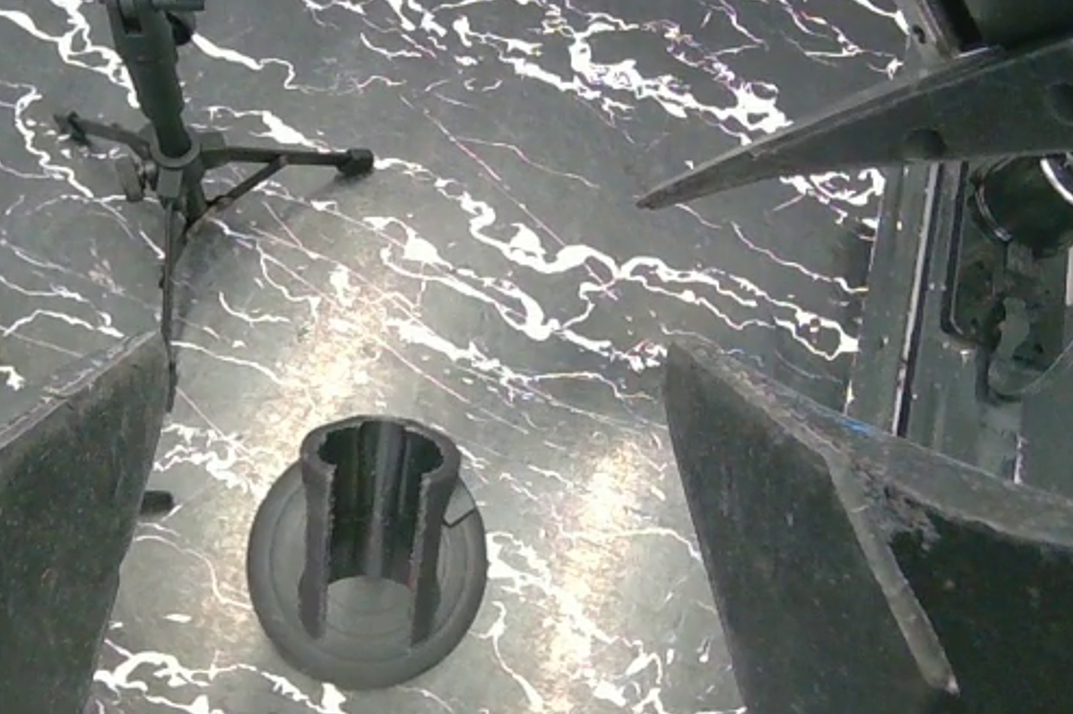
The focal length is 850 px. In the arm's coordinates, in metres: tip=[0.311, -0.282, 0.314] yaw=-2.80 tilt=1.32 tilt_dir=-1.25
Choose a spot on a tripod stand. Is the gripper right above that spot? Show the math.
Tripod stand: at (172, 159)
Spot straight below the gripper: (383, 452)
Error right in the image: about -0.093 m
Error up in the image: about 0.157 m
Image right, in the arm's axes = (cos(yaw), sin(yaw)) = (cos(-2.80), sin(-2.80)) = (-0.942, -0.335)
Image up, in the arm's axes = (-sin(yaw), cos(yaw)) = (0.335, -0.942)
Move = error right * image right + error up * image up = -0.093 * (-0.942, -0.335) + 0.157 * (0.335, -0.942) = (0.140, -0.117) m
Goal = tip + move = (0.311, -0.282) + (0.140, -0.117) = (0.451, -0.399) m
Length of the move = sqrt(0.140^2 + (-0.117)^2) = 0.182 m
Lined up (within 0.02 m)? 0.182 >= 0.02, so no
